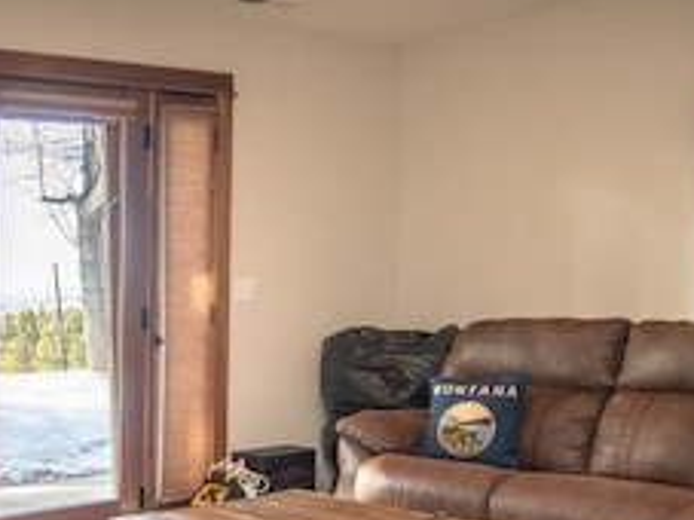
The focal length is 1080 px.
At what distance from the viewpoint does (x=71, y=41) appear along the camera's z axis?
4.67 m

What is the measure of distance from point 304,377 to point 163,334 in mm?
914

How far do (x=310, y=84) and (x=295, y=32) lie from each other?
10.5 inches

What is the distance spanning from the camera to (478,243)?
18.9ft

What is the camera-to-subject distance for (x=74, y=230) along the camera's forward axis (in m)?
4.70

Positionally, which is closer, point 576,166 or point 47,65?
point 47,65

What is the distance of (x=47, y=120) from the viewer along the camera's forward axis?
15.2 feet

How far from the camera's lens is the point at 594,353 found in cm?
468

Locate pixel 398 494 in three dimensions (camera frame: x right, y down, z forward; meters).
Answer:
(0.20, 0.92, 4.28)

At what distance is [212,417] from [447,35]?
2.33m

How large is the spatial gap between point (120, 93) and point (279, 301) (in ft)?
4.38

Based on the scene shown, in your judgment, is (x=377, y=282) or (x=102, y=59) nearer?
(x=102, y=59)

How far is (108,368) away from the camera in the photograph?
477 centimetres

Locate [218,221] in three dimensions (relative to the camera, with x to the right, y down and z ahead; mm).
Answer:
(-617, -182, 5184)

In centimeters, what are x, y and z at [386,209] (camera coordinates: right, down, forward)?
(19, -26, 604)

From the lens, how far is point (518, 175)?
5.63m

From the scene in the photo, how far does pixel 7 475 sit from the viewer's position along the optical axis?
4.42 meters

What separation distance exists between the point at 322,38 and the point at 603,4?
51.9 inches

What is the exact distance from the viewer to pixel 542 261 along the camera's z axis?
5489mm

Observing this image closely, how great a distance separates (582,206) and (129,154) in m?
2.11

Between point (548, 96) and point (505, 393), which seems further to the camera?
point (548, 96)
